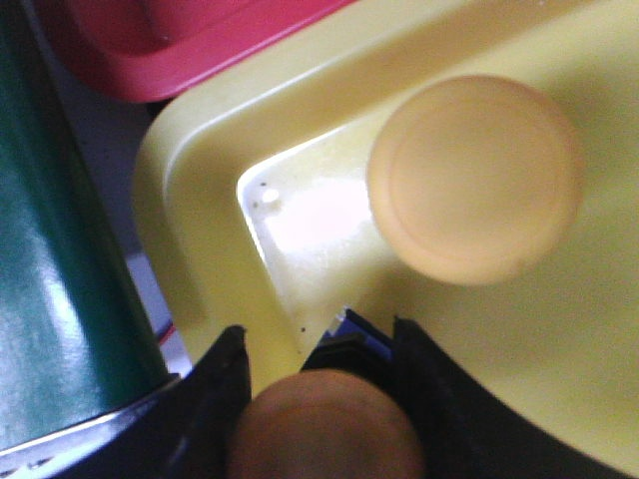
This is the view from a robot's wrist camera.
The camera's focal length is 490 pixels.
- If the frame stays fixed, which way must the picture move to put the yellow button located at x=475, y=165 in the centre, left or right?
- Left
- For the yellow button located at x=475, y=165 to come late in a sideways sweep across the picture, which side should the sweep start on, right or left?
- Left
